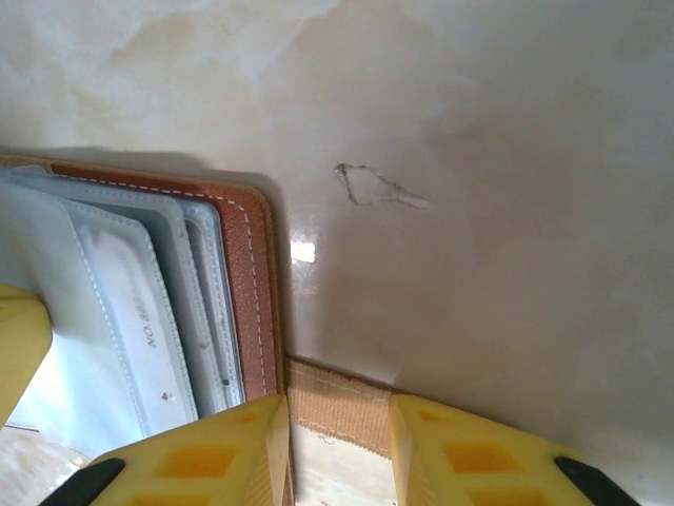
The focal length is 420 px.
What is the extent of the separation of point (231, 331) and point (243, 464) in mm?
34

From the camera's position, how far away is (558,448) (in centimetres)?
6.6

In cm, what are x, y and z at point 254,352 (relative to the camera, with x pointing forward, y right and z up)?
(9.4, -1.9, -2.2)

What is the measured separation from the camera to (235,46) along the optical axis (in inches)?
2.73

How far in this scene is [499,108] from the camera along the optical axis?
59 millimetres

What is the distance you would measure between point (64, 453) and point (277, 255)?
0.169 meters

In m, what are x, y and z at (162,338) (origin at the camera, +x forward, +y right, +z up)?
(0.094, -0.040, -0.019)

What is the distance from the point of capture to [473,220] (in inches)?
2.66

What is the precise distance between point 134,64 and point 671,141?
0.291ft

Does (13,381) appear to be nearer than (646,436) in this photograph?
No

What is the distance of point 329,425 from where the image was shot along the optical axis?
0.338 feet

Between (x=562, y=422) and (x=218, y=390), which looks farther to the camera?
(x=218, y=390)

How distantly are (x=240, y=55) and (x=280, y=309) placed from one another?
0.051 metres

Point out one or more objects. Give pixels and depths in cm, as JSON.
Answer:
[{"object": "tabletop", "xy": [474, 159], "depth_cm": 6.3}, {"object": "brown strap", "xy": [332, 406], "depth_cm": 9.9}]

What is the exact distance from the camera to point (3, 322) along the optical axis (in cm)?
9.6

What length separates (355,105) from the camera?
0.218 feet

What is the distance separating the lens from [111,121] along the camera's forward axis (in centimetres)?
8.7
